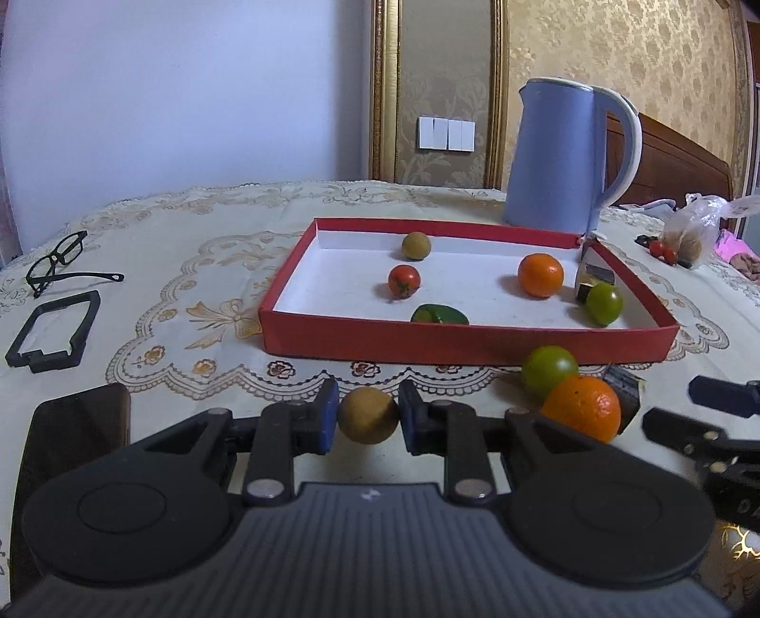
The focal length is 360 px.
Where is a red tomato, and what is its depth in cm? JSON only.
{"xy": [404, 281], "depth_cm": 27.7}
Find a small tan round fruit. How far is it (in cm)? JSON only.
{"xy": [367, 415], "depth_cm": 12.3}
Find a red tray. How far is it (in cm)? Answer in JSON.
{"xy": [466, 342], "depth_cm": 20.7}
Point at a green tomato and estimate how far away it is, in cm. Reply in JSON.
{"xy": [549, 371], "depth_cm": 17.5}
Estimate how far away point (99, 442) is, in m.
0.136
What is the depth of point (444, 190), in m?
0.651
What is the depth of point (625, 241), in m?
0.474
